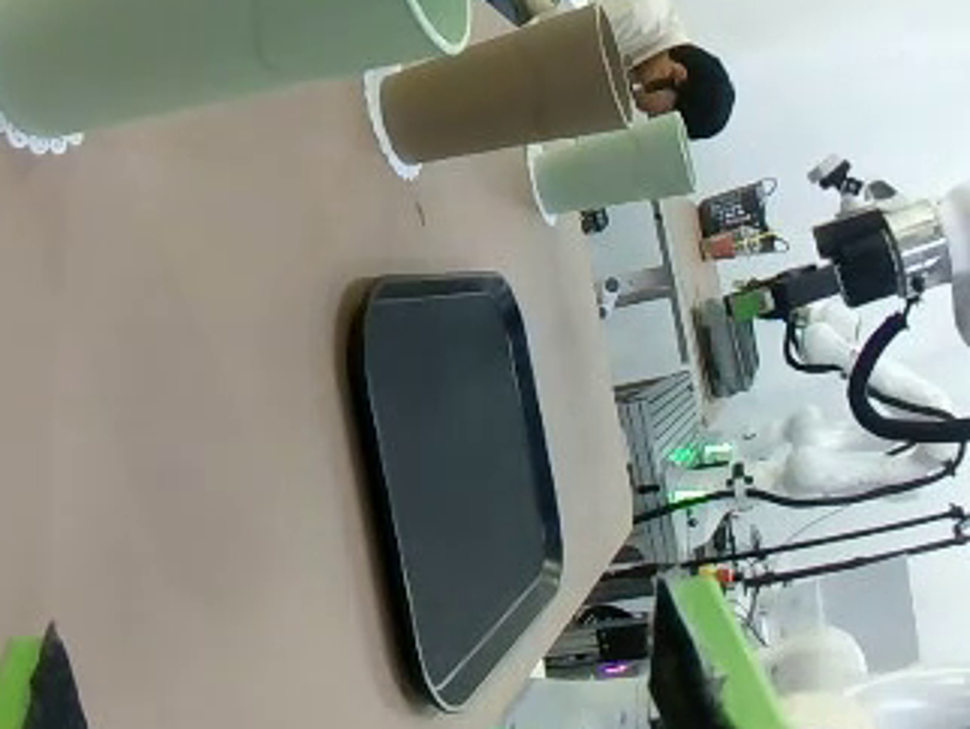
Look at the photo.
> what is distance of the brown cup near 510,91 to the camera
roughly 695 millimeters
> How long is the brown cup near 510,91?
roughly 164 millimeters
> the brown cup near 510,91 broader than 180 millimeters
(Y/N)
N
